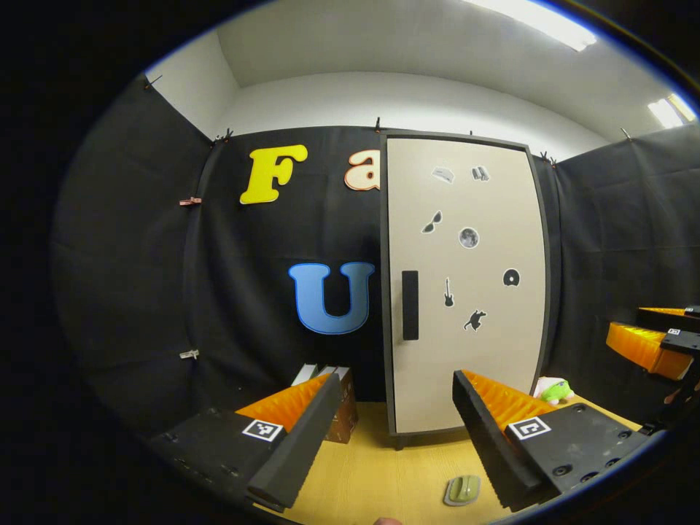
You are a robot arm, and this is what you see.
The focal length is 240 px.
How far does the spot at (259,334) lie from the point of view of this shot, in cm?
Around 85.2 centimeters.

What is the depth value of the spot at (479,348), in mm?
Looks like 415 millimeters.

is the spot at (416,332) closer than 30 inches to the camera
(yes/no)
Yes

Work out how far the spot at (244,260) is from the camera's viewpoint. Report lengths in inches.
The depth is 34.3 inches.

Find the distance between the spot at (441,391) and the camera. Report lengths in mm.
Looks like 423 millimeters.

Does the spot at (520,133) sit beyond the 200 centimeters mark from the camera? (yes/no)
No

